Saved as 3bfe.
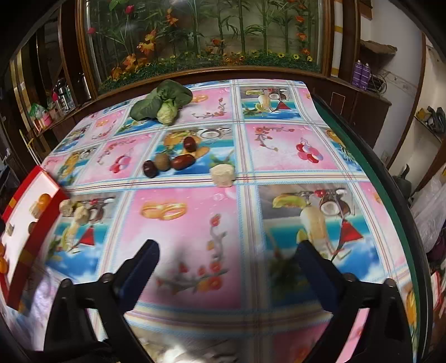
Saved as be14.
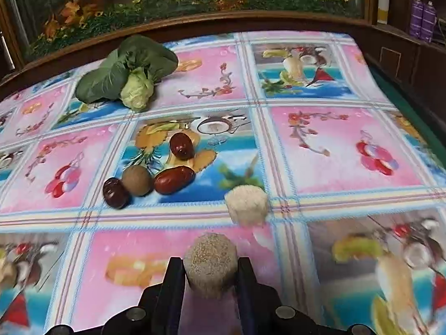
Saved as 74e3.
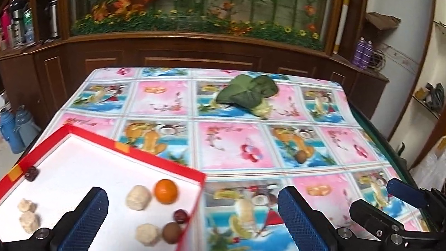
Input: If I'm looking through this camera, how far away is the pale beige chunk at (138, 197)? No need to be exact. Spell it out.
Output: Two hundred seventy-seven millimetres.
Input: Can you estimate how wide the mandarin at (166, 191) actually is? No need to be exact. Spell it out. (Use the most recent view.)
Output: Thirty-six millimetres.
